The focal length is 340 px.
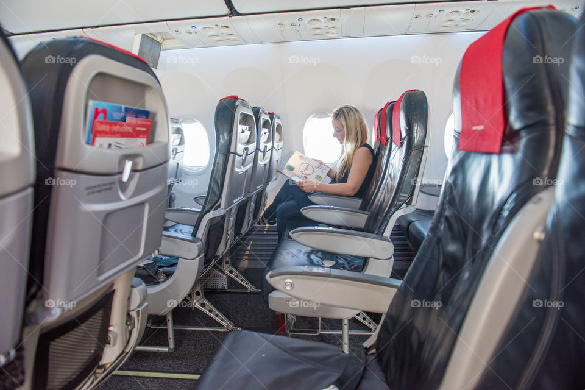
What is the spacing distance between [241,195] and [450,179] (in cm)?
191

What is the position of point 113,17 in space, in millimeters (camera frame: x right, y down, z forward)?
(-2059, -2045, 3879)

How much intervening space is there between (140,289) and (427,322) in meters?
0.99

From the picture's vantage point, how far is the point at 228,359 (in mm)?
1079

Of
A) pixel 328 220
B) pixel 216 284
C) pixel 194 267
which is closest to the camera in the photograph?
pixel 194 267

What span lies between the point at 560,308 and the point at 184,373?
215cm

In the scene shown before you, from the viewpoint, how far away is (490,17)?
388cm

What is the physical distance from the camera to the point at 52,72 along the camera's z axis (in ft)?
2.30

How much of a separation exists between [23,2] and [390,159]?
13.6 ft

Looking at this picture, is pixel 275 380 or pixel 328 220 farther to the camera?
pixel 328 220

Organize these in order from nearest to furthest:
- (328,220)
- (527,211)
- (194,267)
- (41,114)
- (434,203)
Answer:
(527,211) < (41,114) < (194,267) < (328,220) < (434,203)

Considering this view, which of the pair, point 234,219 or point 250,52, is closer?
point 234,219

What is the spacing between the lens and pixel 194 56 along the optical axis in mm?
5340

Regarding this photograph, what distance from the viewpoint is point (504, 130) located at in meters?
0.63

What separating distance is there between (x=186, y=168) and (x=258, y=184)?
9.48ft

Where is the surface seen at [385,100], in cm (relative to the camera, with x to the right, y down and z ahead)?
(136, -139, 494)

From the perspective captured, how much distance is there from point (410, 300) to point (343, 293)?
0.21 m

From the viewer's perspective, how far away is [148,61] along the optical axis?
358 cm

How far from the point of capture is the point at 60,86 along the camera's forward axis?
2.30 feet

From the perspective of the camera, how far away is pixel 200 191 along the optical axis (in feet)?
18.8

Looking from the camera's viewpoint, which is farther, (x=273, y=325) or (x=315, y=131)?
(x=315, y=131)

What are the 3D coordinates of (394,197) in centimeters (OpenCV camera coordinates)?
(57, 1, 188)

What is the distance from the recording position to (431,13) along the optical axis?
12.3 feet
